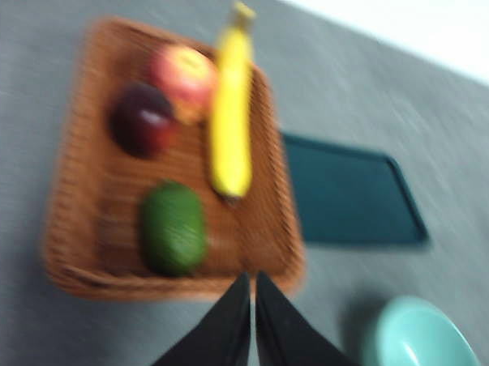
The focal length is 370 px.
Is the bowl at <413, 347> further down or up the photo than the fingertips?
down
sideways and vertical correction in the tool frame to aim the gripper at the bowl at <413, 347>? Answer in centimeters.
16.6cm right, 21.4cm down
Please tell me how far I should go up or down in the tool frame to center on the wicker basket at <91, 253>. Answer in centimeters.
7.4cm down
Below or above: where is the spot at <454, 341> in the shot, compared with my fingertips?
below
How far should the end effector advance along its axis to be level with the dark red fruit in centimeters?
around 21.9cm
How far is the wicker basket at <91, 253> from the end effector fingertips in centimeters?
around 21.3cm
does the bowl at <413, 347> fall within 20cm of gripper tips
nope
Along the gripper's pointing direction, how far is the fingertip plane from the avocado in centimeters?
around 14.8cm
